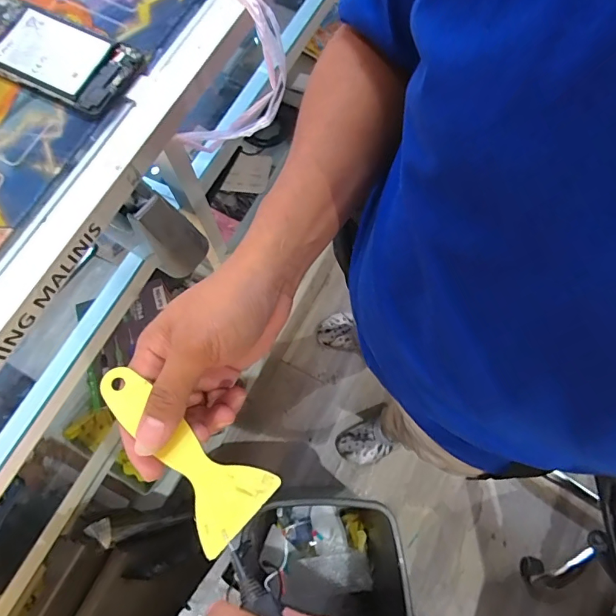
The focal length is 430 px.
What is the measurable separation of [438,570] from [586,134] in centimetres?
132.0

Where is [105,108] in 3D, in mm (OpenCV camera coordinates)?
(-158, -156, 335)

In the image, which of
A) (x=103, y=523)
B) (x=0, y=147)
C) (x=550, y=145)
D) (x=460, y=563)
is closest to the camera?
(x=550, y=145)

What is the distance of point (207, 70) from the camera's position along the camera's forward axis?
369mm

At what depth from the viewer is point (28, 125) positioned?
0.331 metres

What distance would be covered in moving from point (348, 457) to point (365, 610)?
1.191 feet

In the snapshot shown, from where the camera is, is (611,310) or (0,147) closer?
(611,310)

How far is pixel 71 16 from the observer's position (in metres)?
0.357

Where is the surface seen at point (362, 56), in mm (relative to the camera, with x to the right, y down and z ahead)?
(41, -192, 326)

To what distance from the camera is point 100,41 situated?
0.343 meters

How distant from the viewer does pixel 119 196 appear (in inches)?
13.31

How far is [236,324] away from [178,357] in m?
0.039

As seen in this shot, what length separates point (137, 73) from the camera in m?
0.345

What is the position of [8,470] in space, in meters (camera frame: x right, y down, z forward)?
(-0.329, 0.179, 0.470)

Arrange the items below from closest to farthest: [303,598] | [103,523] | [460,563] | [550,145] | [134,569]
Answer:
[550,145] < [103,523] < [134,569] < [303,598] < [460,563]

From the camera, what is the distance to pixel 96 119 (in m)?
0.333

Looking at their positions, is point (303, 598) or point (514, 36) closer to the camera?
point (514, 36)

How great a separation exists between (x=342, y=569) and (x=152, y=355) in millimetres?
956

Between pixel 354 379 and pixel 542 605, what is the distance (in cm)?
80.5

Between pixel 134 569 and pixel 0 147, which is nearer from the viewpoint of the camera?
pixel 0 147

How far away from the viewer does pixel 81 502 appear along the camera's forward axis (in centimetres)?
67.4

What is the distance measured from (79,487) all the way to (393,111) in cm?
69.9

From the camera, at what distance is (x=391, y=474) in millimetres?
1252
